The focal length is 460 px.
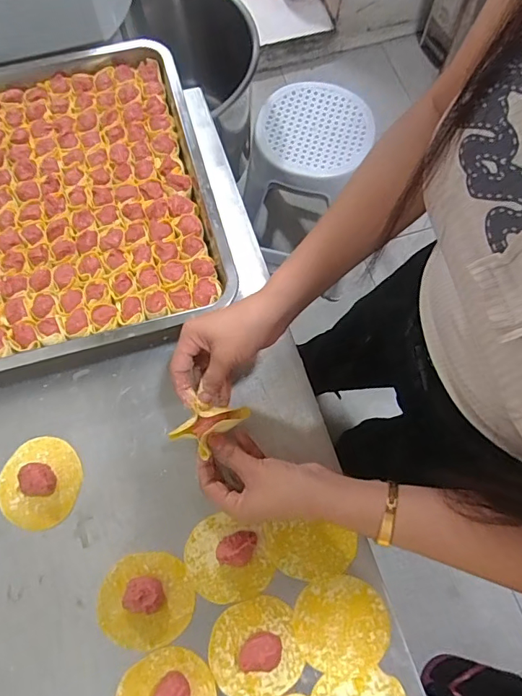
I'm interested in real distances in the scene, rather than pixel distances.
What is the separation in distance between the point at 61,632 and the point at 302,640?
0.221 m

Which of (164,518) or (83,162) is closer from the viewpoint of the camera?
(164,518)

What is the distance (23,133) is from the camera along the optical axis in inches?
22.13

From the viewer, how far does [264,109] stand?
1050 millimetres

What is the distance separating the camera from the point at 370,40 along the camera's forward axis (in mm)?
1661

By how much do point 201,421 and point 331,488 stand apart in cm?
12.7

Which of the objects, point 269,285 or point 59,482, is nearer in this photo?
point 269,285

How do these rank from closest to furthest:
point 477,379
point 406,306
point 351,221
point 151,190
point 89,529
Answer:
point 477,379 < point 351,221 < point 89,529 < point 151,190 < point 406,306

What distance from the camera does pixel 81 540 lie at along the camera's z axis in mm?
442

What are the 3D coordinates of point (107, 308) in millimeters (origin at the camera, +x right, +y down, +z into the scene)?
(-163, -42, 488)

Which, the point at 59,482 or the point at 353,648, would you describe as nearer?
the point at 353,648

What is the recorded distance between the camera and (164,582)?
0.430 m

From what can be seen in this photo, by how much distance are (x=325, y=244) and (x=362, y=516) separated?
224 millimetres

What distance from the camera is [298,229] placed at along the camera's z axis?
148.5 cm

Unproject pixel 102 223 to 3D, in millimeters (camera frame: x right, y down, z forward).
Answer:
(-181, -142, 523)

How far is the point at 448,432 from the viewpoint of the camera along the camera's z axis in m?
0.839

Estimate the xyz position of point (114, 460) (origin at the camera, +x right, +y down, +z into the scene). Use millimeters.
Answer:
(-150, 115, 469)

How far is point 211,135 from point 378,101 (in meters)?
1.433

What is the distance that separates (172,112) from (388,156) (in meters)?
0.320

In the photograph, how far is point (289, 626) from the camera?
0.421m

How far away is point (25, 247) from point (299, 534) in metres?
0.425

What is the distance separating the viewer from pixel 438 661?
3.537 ft

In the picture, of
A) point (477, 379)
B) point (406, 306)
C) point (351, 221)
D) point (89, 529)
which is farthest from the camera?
point (406, 306)
